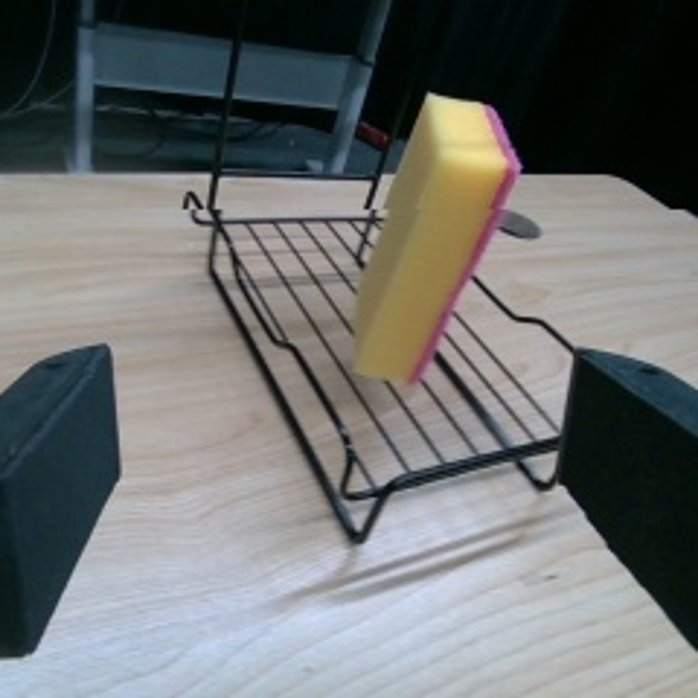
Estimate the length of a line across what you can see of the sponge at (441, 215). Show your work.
True span ≈ 12.0 cm
Edge pixels: (381, 375), (483, 106)
Span in the image = √((483 − 381)² + (375 − 106)²) = 288 px
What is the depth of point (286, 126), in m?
2.289
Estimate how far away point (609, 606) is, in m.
0.264
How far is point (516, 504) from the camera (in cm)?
29.4
